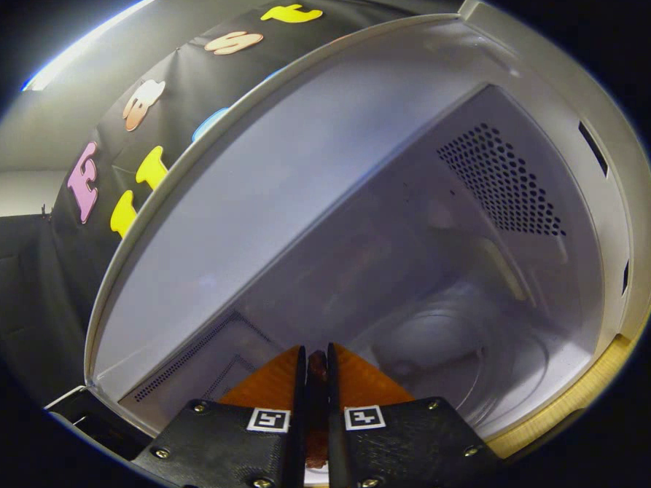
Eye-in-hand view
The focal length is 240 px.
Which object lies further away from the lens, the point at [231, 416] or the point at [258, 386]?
The point at [258, 386].
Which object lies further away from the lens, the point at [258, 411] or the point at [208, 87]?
The point at [208, 87].
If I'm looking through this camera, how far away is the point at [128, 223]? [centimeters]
46.9 cm.
